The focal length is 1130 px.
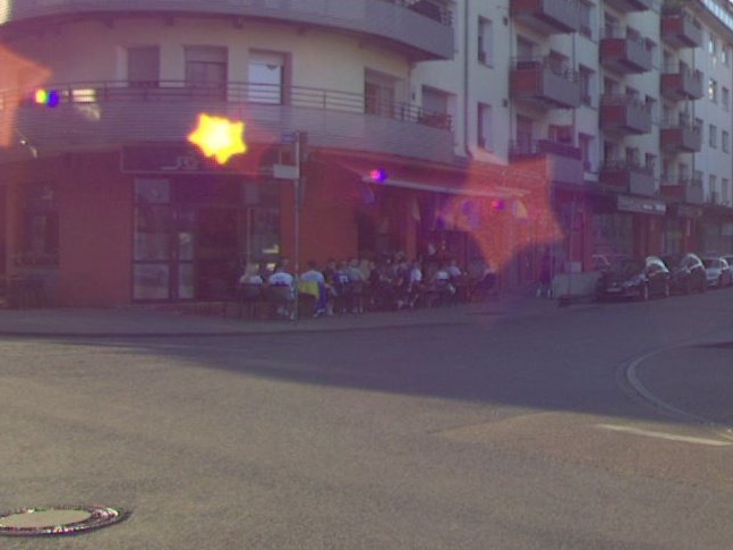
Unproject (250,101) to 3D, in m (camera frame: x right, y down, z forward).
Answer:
(-2.69, -4.14, 28.79)

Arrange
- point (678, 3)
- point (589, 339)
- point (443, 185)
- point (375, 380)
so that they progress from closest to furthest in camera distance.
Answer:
point (375, 380), point (589, 339), point (443, 185), point (678, 3)

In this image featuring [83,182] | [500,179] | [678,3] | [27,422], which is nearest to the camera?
[27,422]

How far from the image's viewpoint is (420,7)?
108 ft

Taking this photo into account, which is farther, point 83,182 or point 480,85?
point 480,85

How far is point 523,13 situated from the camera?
38.6m

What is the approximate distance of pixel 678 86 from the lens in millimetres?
55585

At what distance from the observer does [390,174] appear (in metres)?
30.6

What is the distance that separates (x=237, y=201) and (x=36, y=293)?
20.1ft

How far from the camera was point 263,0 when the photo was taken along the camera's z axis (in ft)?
87.8

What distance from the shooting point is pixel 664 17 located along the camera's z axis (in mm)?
56033

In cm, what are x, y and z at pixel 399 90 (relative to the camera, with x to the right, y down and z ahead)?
(96, -504, 3227)

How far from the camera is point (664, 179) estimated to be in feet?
194

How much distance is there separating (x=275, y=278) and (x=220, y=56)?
6481mm

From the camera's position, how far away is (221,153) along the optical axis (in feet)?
89.3

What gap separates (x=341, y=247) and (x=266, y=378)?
15.6 meters

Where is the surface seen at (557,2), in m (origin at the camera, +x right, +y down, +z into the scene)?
(6.77, -9.41, 39.56)

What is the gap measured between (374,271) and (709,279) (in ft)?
82.6

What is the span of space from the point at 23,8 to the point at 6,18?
0.85 meters

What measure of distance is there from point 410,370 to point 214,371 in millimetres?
2480

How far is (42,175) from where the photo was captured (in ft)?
102

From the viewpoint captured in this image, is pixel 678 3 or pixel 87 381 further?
pixel 678 3

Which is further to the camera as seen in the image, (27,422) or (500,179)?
(500,179)
